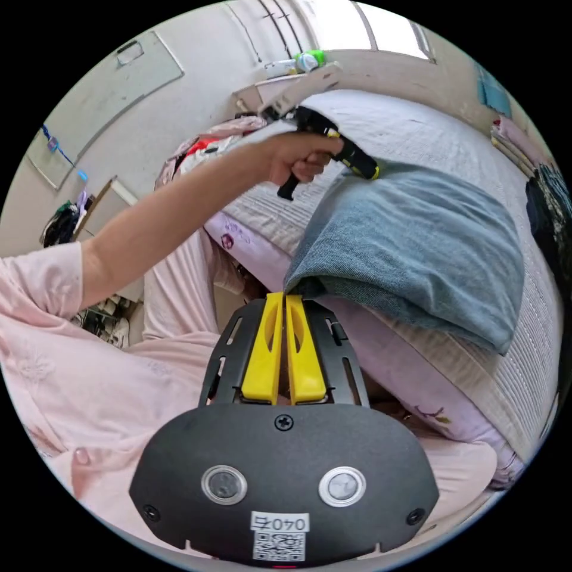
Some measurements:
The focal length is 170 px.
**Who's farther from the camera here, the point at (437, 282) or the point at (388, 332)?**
Probably the point at (388, 332).

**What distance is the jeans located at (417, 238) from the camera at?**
Roughly 127 millimetres from the viewpoint.

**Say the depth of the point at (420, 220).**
I'd estimate 131 millimetres.

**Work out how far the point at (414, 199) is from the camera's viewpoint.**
Estimated at 140 millimetres.

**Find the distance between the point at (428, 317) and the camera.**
Approximately 119 millimetres.

